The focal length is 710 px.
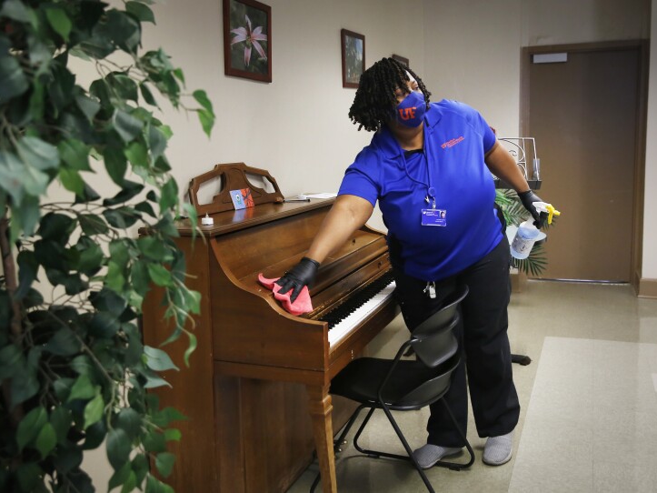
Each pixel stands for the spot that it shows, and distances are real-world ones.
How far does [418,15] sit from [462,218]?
3636 mm

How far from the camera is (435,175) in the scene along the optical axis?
8.11ft

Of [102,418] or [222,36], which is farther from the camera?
[222,36]

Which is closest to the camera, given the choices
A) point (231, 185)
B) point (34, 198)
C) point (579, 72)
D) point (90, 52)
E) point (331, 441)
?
point (34, 198)

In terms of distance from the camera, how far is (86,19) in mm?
1088

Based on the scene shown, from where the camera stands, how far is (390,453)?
9.65ft

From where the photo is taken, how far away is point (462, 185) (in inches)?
97.9

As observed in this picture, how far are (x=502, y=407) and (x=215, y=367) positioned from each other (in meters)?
1.25

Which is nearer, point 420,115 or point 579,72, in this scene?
point 420,115

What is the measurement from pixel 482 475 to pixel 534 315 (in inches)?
94.4

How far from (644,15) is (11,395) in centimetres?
549

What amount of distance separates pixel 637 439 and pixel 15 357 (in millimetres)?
2683

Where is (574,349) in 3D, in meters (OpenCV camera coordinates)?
(1.44, 0.60, 4.19)

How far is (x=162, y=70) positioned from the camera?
1151 millimetres

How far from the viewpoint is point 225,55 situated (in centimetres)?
285

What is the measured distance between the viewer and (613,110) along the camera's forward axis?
5.65 metres

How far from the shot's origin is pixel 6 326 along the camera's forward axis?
1.16 meters

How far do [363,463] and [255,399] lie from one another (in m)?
0.66

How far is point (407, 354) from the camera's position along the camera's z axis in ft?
9.12

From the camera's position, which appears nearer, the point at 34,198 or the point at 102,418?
the point at 34,198

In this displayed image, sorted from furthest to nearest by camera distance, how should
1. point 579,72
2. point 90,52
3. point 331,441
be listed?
point 579,72
point 331,441
point 90,52

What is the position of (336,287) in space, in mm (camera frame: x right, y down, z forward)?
(31, 154, 2664)

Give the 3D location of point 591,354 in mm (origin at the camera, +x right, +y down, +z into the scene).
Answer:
(1503, 616, 4095)
